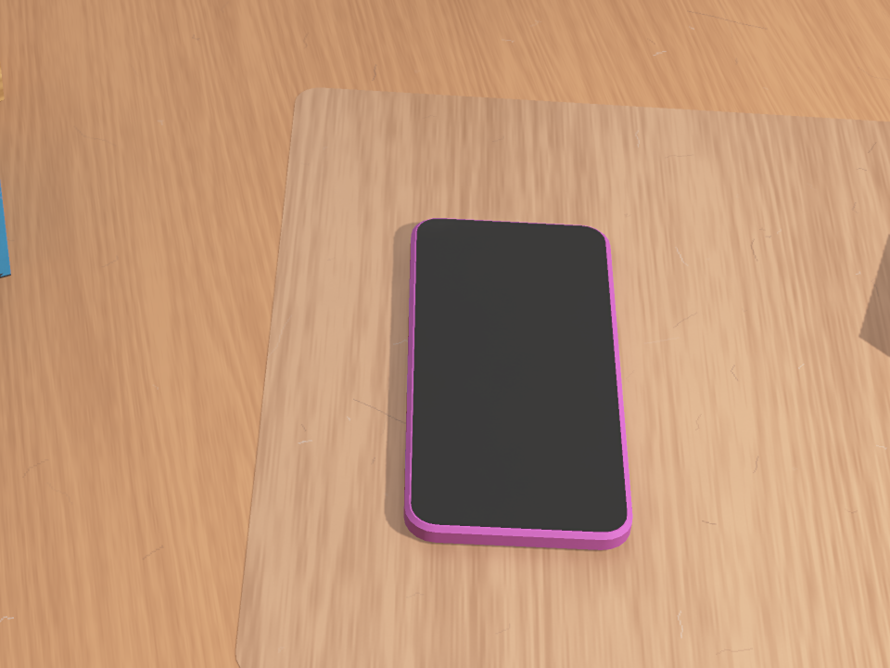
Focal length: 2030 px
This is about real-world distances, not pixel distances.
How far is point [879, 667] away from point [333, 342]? Between point [879, 667] and point [333, 342], the distance is 220 millimeters.
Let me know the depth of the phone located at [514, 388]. The image puts the phone located at [514, 388] at a depth of 700 millimeters.
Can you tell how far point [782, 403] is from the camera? Point [782, 403] has a depth from the camera of 715 millimeters.
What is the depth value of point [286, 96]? By my estimate, point [286, 96] is 823 millimeters from the camera.
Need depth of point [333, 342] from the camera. Point [333, 342] has a depth from the camera of 722 millimeters.
